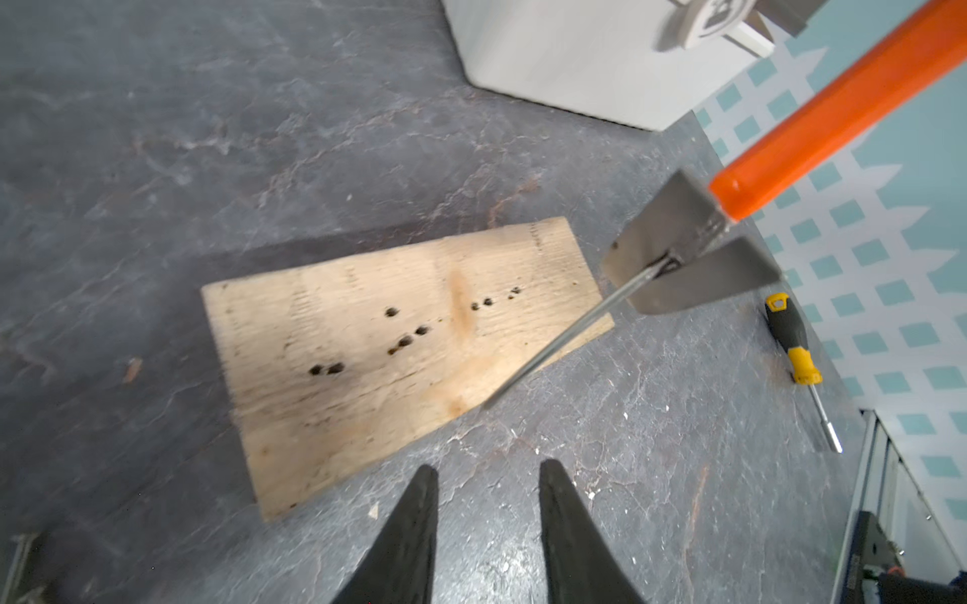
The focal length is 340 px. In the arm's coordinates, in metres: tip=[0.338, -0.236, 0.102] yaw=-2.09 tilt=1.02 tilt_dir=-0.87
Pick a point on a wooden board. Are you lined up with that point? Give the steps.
Wooden board: pixel (399, 346)
Where the gripper would land if it went straight down: (400, 479)
Error right in the picture ~ -0.017 m
Error up in the picture ~ 0.050 m
Picture right, in the arm's axes = (cos(yaw), sin(yaw)) = (cos(-2.09), sin(-2.09)) = (-0.496, -0.868)
Picture up, in the arm's axes = (-sin(yaw), cos(yaw)) = (0.868, -0.496)
Move = error right * picture right + error up * picture up = -0.017 * (-0.496, -0.868) + 0.050 * (0.868, -0.496) = (0.052, -0.010) m
Goal = tip + move = (0.338, -0.236) + (0.052, -0.010) = (0.390, -0.246) m
Length of the move = sqrt(0.052**2 + (-0.010)**2) = 0.053 m
Lined up (within 0.02 m)? 0.053 >= 0.02, so no
